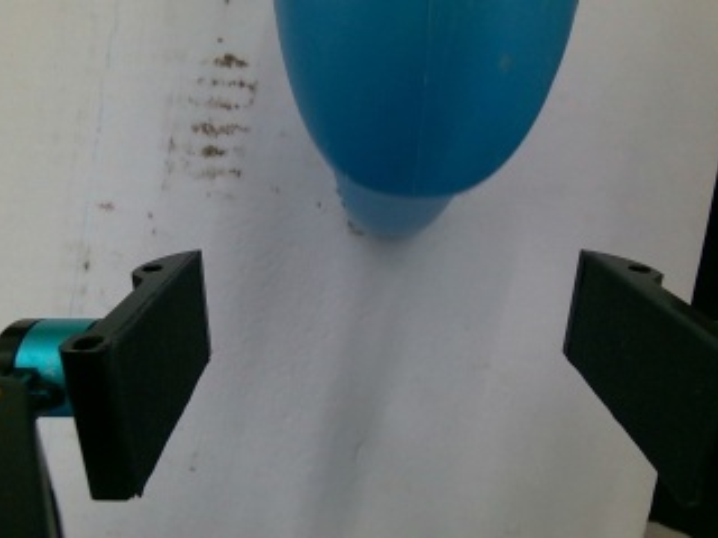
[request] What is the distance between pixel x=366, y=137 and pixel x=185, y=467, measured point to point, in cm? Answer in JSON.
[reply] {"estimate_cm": 21.4}
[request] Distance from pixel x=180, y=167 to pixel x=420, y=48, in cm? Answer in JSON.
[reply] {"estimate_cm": 19.1}
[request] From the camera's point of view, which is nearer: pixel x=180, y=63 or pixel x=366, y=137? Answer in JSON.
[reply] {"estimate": "pixel x=366, y=137"}
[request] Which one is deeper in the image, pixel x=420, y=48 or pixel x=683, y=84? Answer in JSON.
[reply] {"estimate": "pixel x=683, y=84"}
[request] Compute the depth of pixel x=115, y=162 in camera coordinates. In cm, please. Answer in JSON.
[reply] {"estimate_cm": 24.1}
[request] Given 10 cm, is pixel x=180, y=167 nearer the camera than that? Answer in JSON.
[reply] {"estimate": false}
